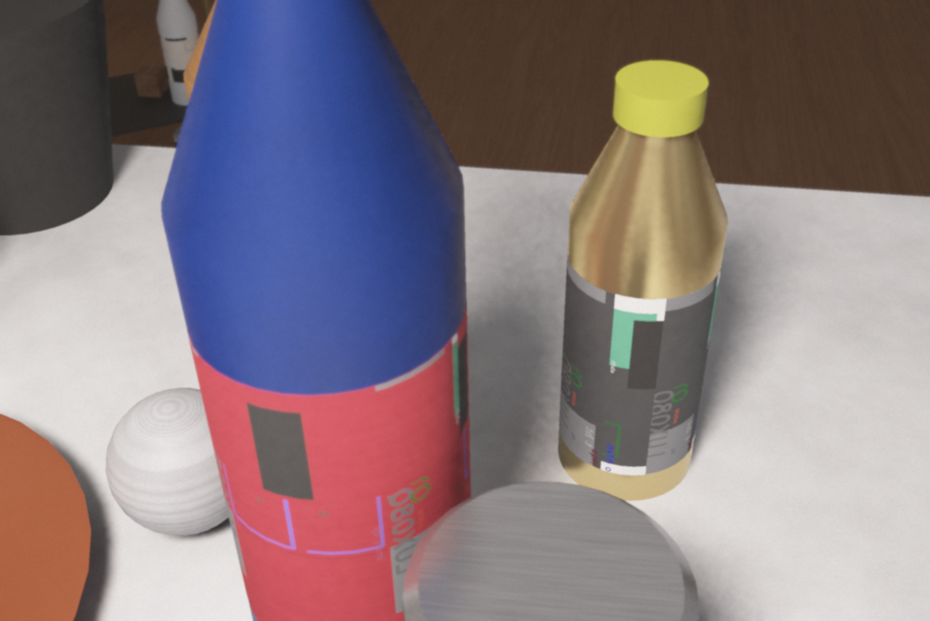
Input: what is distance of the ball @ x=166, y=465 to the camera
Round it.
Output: approximately 39 cm
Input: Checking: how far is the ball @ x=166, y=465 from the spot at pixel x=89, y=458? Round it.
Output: approximately 9 cm
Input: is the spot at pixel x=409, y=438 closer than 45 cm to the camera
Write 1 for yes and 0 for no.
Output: 1
